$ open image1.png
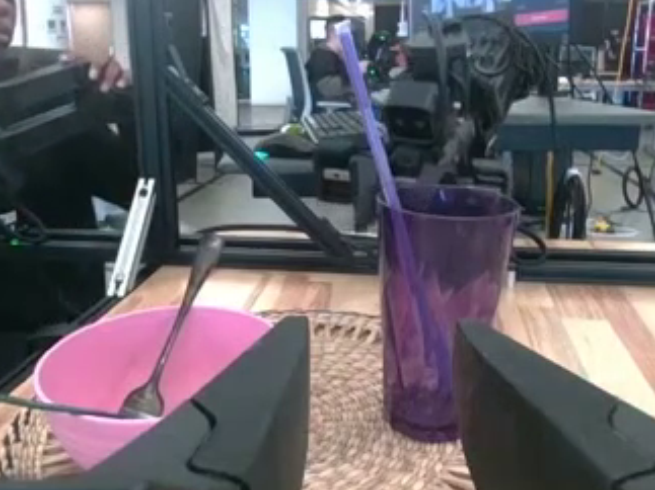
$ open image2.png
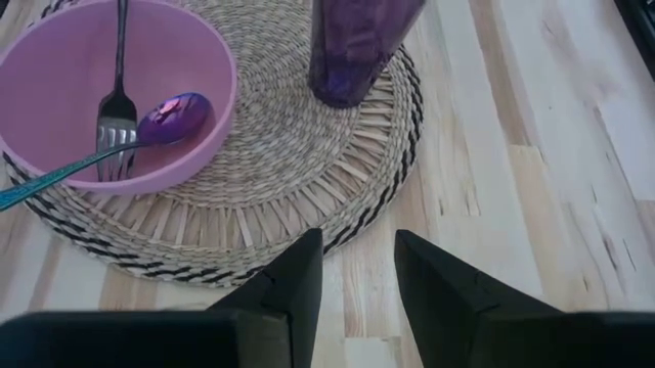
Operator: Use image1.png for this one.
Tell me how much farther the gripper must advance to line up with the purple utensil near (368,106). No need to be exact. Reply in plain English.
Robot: In the gripper's forward direction, the gap from the tips to the purple utensil near (368,106) measures 29 cm.
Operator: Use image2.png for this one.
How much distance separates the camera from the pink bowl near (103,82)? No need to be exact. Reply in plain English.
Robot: The pink bowl near (103,82) sits 26 cm from the camera.
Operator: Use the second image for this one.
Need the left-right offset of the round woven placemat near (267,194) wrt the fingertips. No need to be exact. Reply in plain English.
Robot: The sideways correction needed to align the end effector with the round woven placemat near (267,194) is 6 cm to the left.
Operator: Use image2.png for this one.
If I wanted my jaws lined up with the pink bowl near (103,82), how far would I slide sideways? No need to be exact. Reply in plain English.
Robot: The lateral move that lines the hand up with the pink bowl near (103,82) is 19 cm to the left.
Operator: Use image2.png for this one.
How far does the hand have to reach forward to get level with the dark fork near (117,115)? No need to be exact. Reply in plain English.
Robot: The approach depth from the fingertips to the dark fork near (117,115) is about 15 cm.
